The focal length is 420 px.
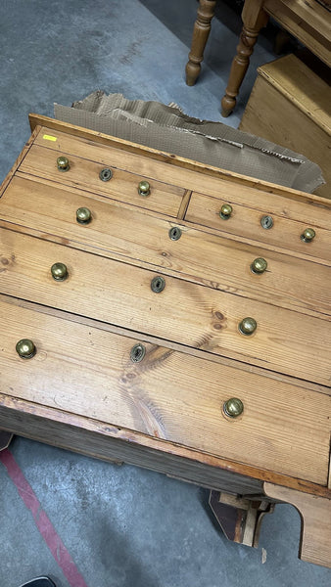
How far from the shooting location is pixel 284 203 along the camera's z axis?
1.64 meters

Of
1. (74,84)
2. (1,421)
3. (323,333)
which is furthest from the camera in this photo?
(74,84)

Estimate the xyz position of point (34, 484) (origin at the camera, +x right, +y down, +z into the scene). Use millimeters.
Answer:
(-555, 813, 1771)

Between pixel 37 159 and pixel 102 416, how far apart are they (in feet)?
3.27

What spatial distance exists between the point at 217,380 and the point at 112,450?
593mm

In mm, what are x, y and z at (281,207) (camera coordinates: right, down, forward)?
(453, -335, 1628)

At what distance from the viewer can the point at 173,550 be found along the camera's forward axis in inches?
68.1

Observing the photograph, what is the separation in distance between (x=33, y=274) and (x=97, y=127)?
0.84 meters

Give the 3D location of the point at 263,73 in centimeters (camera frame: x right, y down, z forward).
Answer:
(55, -123, 233)

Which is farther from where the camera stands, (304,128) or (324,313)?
(304,128)

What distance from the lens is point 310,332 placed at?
54.6 inches

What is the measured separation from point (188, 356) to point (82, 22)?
117 inches

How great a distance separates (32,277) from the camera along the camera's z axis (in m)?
1.36

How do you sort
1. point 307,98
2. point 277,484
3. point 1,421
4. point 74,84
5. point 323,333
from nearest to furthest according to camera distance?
point 277,484 < point 323,333 < point 1,421 < point 307,98 < point 74,84

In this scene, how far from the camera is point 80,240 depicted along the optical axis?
1442 mm

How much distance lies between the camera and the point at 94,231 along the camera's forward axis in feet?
4.81

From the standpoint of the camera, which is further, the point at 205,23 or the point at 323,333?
the point at 205,23

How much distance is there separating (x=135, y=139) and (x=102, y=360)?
1.09 metres

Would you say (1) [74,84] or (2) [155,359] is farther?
(1) [74,84]

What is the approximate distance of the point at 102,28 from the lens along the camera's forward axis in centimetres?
312

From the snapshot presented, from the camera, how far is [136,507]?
5.83ft

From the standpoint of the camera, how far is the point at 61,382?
122 centimetres

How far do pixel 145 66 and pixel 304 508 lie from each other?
9.60 ft
